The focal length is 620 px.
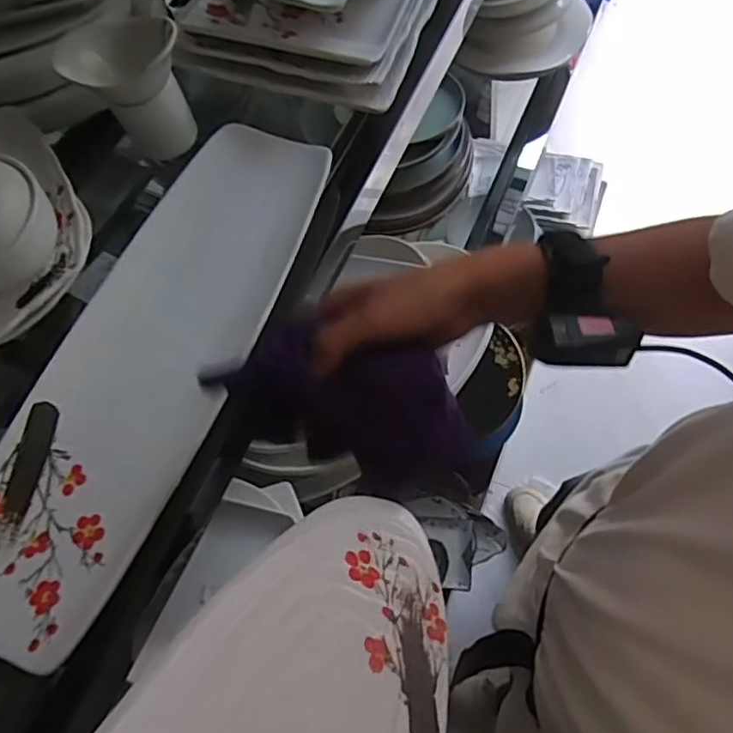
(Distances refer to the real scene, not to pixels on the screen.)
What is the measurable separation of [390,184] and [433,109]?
0.13 m

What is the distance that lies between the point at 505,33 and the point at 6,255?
33.20 inches

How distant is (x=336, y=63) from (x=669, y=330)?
38.8cm

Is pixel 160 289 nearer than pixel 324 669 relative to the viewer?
No

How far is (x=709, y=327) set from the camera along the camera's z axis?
16.20 inches

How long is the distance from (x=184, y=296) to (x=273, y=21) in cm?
29.9

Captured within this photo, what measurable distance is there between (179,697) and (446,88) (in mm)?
915

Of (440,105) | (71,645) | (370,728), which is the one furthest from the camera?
(440,105)

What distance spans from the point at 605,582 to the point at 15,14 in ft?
2.43

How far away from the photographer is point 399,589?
1.075 ft

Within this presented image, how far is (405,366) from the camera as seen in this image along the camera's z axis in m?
0.40

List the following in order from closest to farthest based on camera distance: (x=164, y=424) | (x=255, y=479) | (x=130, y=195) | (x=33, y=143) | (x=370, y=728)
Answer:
1. (x=370, y=728)
2. (x=164, y=424)
3. (x=33, y=143)
4. (x=255, y=479)
5. (x=130, y=195)

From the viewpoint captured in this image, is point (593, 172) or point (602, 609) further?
point (593, 172)

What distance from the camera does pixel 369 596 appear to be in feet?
1.02

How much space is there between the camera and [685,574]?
0.885 ft

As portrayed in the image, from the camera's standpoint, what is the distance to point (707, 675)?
241 mm

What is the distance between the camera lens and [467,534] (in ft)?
3.95

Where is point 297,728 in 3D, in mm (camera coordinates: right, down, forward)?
(-25, 136, 242)

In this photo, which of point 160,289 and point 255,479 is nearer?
point 160,289

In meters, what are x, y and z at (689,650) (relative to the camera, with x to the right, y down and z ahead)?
(0.137, 0.119, 0.255)

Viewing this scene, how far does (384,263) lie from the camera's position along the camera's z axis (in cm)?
85.4

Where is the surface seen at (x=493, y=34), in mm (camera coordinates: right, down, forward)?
(213, -550, 988)

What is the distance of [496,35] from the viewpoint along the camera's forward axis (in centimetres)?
99.0
